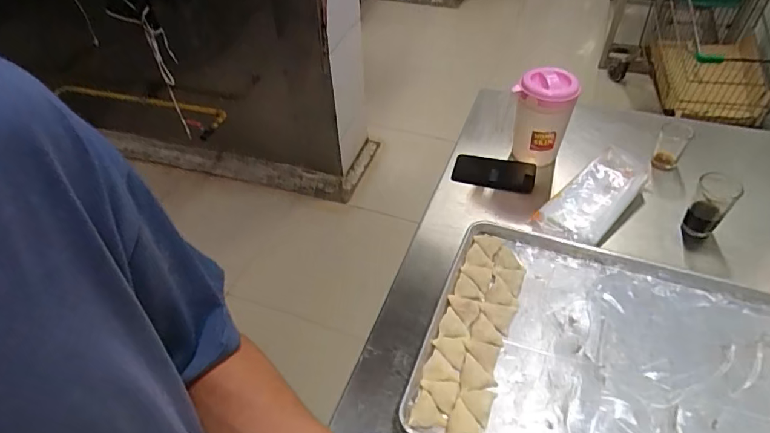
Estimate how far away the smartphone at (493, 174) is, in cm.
101.5
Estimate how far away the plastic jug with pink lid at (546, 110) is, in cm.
96.9
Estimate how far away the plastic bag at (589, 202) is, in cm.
91.1
